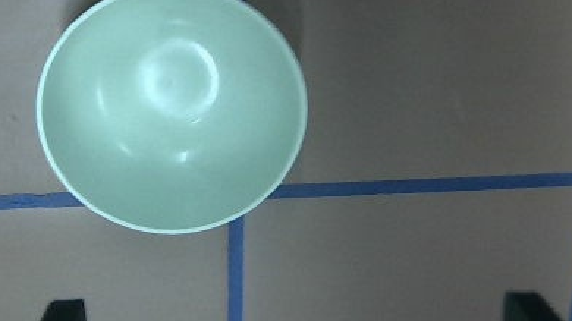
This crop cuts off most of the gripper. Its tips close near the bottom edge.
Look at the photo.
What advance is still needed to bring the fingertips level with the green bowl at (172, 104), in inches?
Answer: 9.3
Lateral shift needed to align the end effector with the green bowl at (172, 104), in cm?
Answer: 5.2 left
